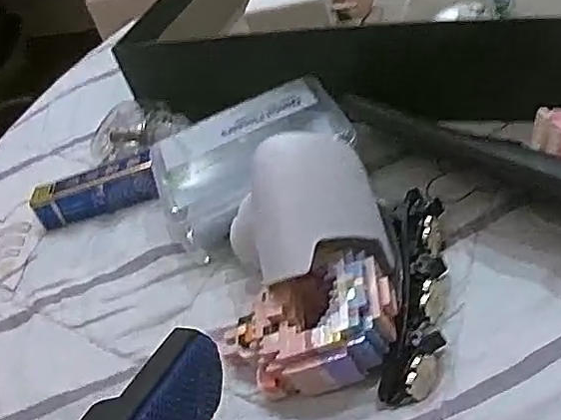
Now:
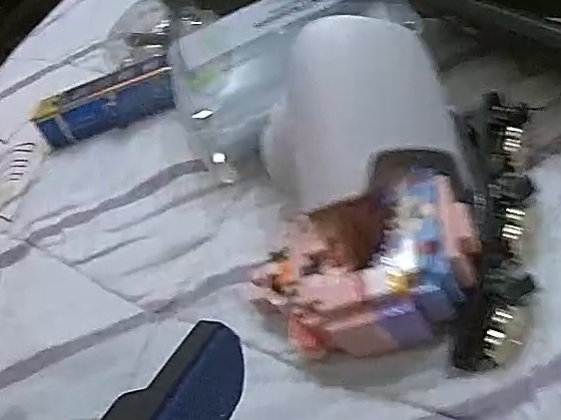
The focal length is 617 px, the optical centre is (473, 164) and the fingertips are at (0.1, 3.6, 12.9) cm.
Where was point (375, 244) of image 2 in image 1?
[320, 310]
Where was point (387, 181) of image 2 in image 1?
[328, 261]
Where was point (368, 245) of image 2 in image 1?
[314, 310]
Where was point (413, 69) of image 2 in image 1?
[348, 173]
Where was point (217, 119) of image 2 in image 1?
[192, 211]
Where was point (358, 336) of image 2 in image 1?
[308, 379]
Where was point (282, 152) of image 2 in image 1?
[246, 239]
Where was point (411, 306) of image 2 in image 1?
[348, 355]
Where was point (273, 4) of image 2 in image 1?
[236, 114]
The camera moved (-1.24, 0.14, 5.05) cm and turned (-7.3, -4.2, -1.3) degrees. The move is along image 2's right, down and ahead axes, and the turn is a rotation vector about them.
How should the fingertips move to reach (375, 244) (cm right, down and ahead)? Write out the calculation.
Same point in image 1: (320, 310)
Lens distortion: too large to triangulate
Depth by eye ≈ 15.7 cm
Right of the camera = (x − centre x) × depth / focal length = (375 − 473) × 15.7 / 617 = -2.5 cm
Down from the camera = (y − centre y) × depth / focal length = (244 − 164) × 15.7 / 617 = 2.0 cm
Offset = (right, down, depth) − fingertips = (-2.5, 2.0, 15.7) − (0.1, 3.6, 12.9) = (-2.6, -1.6, 2.8) cm
Would the fingertips close on that exact spot? no
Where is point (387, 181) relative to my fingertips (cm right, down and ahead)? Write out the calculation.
Same point in image 1: (328, 261)
Lens distortion: too large to triangulate
Depth by eye ≈ 16.6 cm
Right of the camera = (x − centre x) × depth / focal length = (387 − 473) × 16.6 / 617 = -2.3 cm
Down from the camera = (y − centre y) × depth / focal length = (181 − 164) × 16.6 / 617 = 0.5 cm
Offset = (right, down, depth) − fingertips = (-2.3, 0.5, 16.6) − (0.1, 3.6, 12.9) = (-2.4, -3.1, 3.7) cm
Would the fingertips close on that exact spot? no
